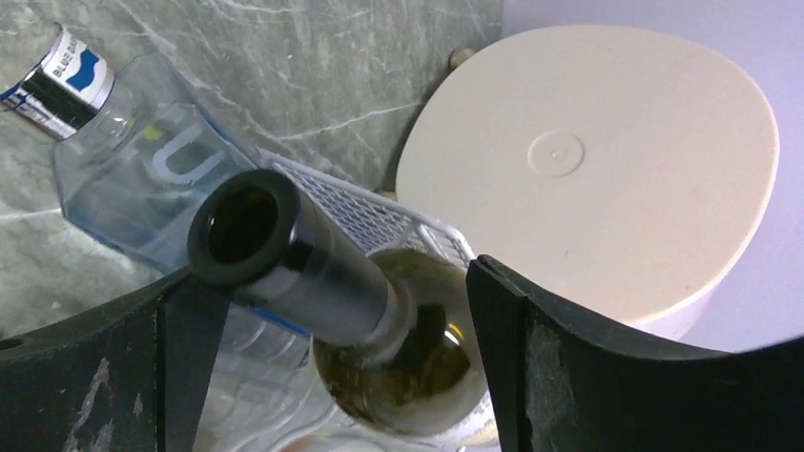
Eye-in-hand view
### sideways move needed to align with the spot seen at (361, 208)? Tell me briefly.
0.1 inches right, more or less.

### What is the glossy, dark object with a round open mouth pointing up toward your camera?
It is a dark glass bottle.

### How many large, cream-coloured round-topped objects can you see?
There is one large cream-coloured round-topped object.

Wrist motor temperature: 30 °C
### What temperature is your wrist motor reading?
My wrist motor is reading 30 °C.

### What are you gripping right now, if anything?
Nothing, the fingers are open

